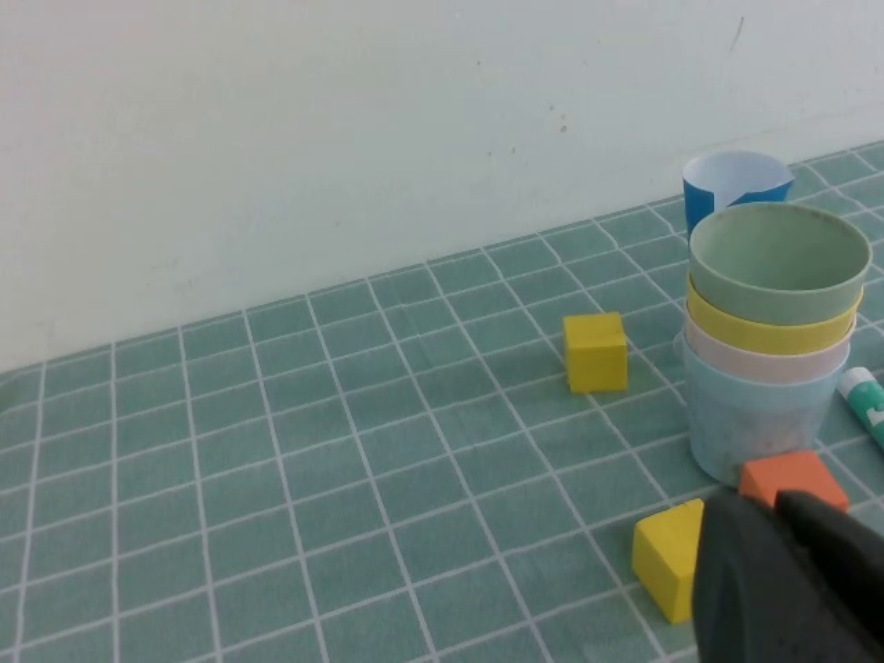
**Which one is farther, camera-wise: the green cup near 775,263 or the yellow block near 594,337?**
yellow block

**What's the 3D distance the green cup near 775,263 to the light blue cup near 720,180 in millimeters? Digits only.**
93

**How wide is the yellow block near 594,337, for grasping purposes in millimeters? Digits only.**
36

